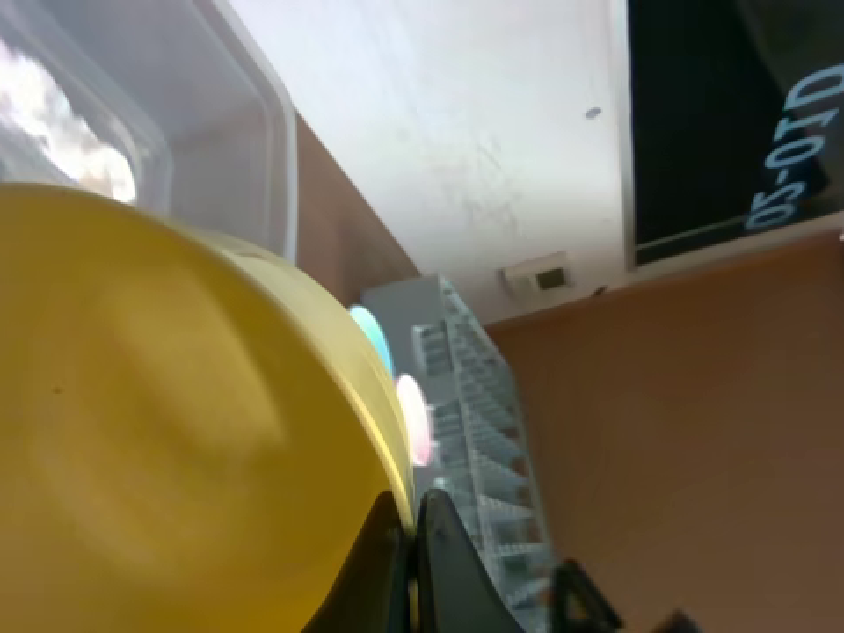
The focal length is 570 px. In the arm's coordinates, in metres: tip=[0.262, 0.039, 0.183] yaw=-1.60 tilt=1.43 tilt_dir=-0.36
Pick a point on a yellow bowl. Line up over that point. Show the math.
Yellow bowl: at (85, 387)
Spot straight below the gripper: (26, 583)
Error right in the image ~ -0.017 m, ignoring height (the point only appears right of the landing spot because of the viewpoint)
Error up in the image ~ 0.036 m
Image right, in the arm's axes = (cos(yaw), sin(yaw)) = (cos(-1.60), sin(-1.60)) = (-0.029, -1.000)
Image up, in the arm's axes = (-sin(yaw), cos(yaw)) = (1.000, -0.029)
Move = error right * image right + error up * image up = -0.017 * (-0.029, -1.000) + 0.036 * (1.000, -0.029) = (0.036, 0.016) m
Goal = tip + move = (0.262, 0.039) + (0.036, 0.016) = (0.298, 0.055) m
Length of the move = sqrt(0.036**2 + 0.016**2) = 0.039 m
Lined up before moving (within 0.02 m)? 0.039 >= 0.02, so no
